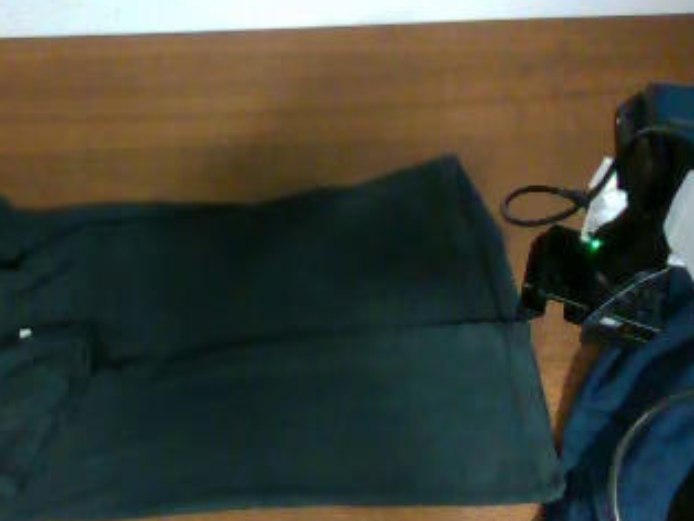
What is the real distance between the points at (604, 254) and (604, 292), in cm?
3.3
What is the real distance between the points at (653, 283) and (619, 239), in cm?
4.5
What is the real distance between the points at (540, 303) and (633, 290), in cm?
7.7
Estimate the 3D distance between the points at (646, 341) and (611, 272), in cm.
9.0
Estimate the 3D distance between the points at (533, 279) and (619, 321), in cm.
7.2
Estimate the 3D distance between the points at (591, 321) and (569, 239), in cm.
6.7
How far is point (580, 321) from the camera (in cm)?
79.5
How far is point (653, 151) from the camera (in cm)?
63.7
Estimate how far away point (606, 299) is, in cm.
76.7
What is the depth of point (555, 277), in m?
0.784
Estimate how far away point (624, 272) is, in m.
0.732
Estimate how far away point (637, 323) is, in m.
0.778
